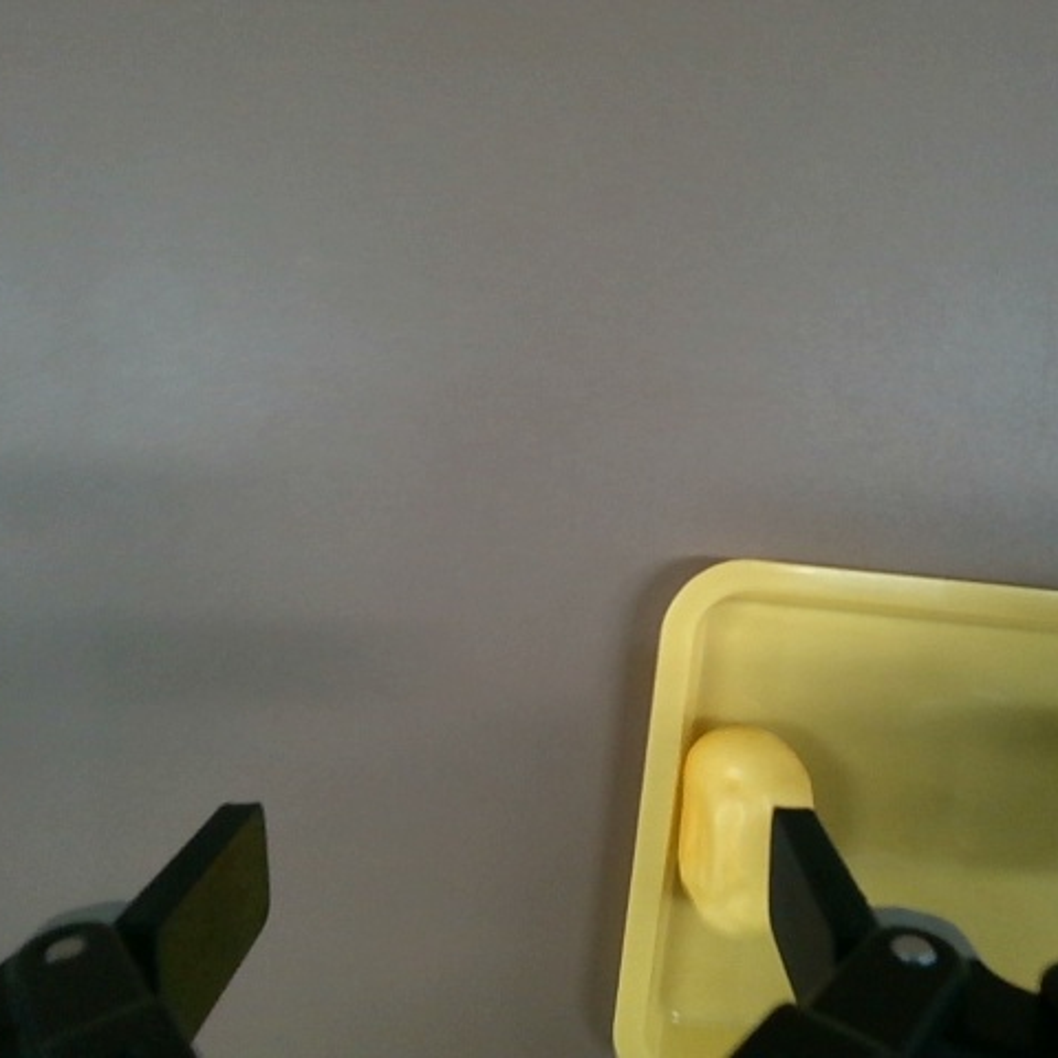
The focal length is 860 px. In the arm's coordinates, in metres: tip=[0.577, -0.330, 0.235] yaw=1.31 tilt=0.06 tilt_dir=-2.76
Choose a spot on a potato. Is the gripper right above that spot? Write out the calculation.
Potato: at (737, 821)
Going straight down, the gripper lands at: (570, 651)
Error right in the image ≈ 0.071 m
Error up in the image ≈ -0.068 m
Image right, in the arm's axes = (cos(yaw), sin(yaw)) = (cos(1.31), sin(1.31)) = (0.258, 0.966)
Image up, in the arm's axes = (-sin(yaw), cos(yaw)) = (-0.966, 0.258)
Move = error right × image right + error up × image up = 0.071 × (0.258, 0.966) + (-0.068) × (-0.966, 0.258) = (0.084, 0.051) m
Target = tip + move = (0.577, -0.330) + (0.084, 0.051) = (0.661, -0.279) m
Distance to move = √(0.084² + 0.051²) = 0.098 m
Lined up (within 0.02 m)? 0.098 ≥ 0.02, so no
